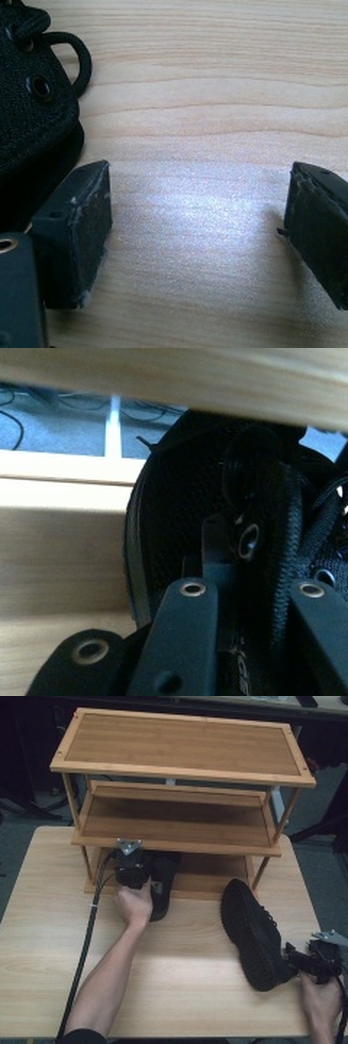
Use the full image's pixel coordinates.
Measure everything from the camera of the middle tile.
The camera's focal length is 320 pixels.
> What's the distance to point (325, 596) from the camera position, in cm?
7 centimeters
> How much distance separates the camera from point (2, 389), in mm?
1675 millimeters
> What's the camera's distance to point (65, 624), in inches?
8 inches
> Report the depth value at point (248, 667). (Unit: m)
0.07 meters
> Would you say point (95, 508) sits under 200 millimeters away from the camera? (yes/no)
No
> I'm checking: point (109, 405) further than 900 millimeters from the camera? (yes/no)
Yes
